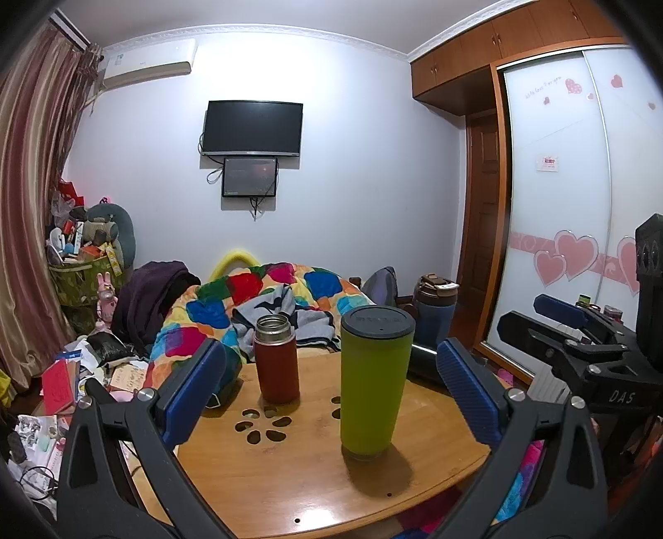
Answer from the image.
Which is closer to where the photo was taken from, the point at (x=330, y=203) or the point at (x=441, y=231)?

point at (x=330, y=203)

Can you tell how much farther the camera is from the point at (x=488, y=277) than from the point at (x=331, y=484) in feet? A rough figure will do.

6

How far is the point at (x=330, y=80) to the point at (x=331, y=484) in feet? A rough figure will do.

8

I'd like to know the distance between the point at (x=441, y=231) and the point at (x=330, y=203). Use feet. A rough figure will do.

4

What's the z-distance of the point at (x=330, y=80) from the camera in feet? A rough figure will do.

6

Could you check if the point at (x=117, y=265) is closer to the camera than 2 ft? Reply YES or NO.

NO

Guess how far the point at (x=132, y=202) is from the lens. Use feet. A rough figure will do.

5

